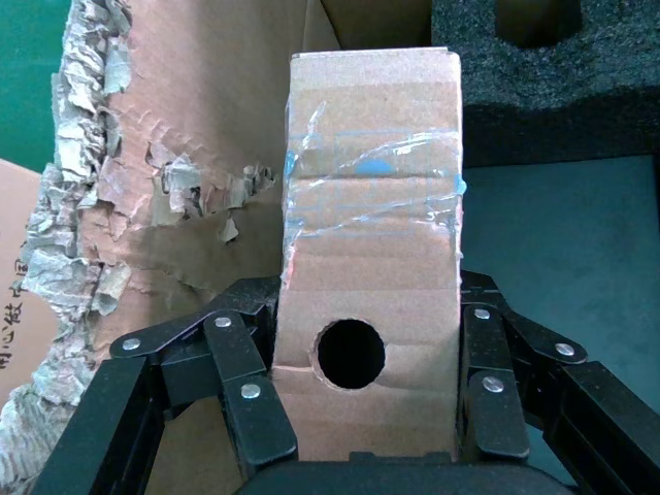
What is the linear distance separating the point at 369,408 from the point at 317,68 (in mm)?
105

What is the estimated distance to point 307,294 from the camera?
0.436ft

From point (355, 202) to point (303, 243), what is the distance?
0.020 metres

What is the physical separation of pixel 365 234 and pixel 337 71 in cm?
5.4

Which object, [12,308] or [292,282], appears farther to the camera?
[12,308]

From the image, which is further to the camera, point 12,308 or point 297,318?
point 12,308

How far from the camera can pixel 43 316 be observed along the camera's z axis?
1.802 ft

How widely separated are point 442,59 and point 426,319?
80 millimetres

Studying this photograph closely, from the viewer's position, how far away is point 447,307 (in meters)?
0.125

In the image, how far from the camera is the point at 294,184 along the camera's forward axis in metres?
0.139

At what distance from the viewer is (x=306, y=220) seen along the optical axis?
0.448 feet

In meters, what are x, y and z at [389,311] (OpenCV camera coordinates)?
(0.017, 0.018, 0.127)

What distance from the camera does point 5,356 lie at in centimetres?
51.2

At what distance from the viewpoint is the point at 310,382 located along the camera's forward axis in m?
0.128

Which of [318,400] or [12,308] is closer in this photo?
[318,400]

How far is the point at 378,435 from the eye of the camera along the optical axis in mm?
121

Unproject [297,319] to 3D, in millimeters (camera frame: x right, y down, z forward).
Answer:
(-9, 21, 132)

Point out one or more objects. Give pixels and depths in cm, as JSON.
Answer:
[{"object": "box", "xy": [371, 258], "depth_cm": 13.1}]
